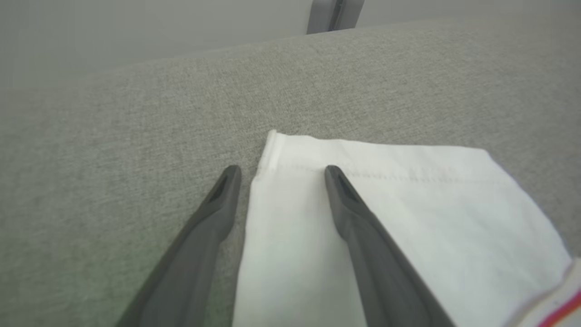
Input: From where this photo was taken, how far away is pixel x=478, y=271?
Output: 9 cm.
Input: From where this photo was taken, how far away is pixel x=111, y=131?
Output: 11 cm.
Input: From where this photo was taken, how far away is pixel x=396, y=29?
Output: 18 cm.
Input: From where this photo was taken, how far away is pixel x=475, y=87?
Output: 14 cm.
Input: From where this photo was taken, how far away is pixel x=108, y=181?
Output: 10 cm.
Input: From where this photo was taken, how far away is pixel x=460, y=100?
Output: 13 cm.
